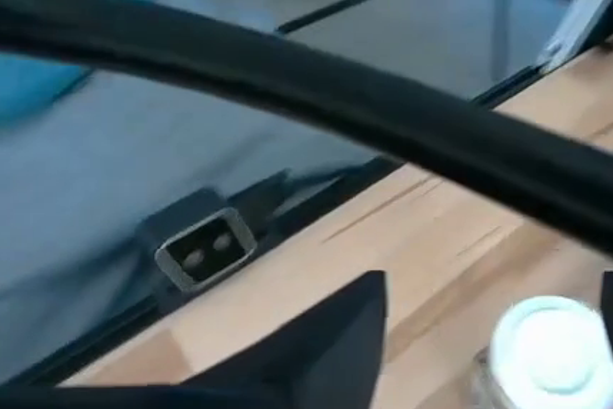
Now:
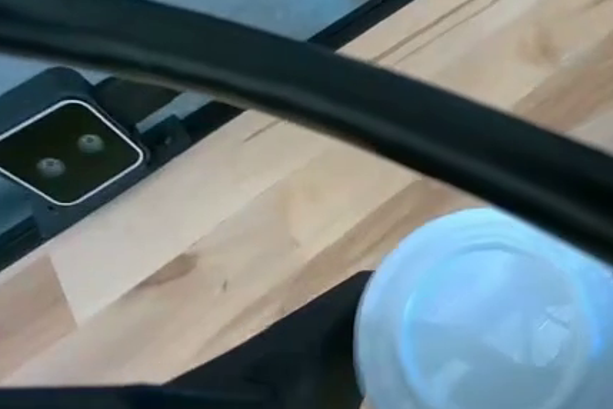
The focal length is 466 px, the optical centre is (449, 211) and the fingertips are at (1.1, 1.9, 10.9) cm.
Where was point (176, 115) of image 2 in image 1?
[275, 217]
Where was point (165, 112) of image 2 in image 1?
[272, 215]
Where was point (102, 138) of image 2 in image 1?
[232, 236]
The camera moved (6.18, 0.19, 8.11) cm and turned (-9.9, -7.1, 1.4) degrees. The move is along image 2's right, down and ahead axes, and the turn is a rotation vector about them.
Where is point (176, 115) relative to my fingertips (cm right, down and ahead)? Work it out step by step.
Same point in image 1: (275, 217)
Lens distortion: small
Corrected for the turn = (275, 217) rotated by (9.9, 7.1, -1.4) degrees = (336, 141)
Shift in x = 336 - 176 = 160 px
Pixels from centre = 336 - 449 = -113 px
Depth = (focal length * move right - pixels from centre * move ahead) / shift = (466 * 6.18 - (-113) * 8.11) / 160 = (2879.88 - (-916.43)) / 160 = 3796.31 / 160 = 23.7 cm
Right of the camera ~ -14.0 cm
Down from the camera ~ -5.0 cm
Offset = (right, down, depth) - fingertips = (-14.0, -5.0, 23.7) - (1.1, 1.9, 10.9) = (-15.1, -6.9, 12.8) cm
Would the fingertips close on that exact spot? no
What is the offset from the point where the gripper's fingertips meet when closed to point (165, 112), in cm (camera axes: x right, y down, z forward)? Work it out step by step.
Same point in image 1: (272, 215)
Lens distortion: small
Corrected for the turn = (272, 215) rotated by (9.9, 7.1, -1.4) degrees = (333, 139)
Shift in x = 333 - 165 = 168 px
Pixels from centre = 333 - 449 = -116 px
Depth = (focal length * move right - pixels from centre * move ahead) / shift = (466 * 6.18 - (-116) * 8.11) / 168 = (2879.88 - (-940.76)) / 168 = 3820.64 / 168 = 22.7 cm
Right of the camera ~ -14.0 cm
Down from the camera ~ -4.9 cm
Offset = (right, down, depth) - fingertips = (-14.0, -4.9, 22.7) - (1.1, 1.9, 10.9) = (-15.1, -6.8, 11.8) cm
Would the fingertips close on that exact spot? no
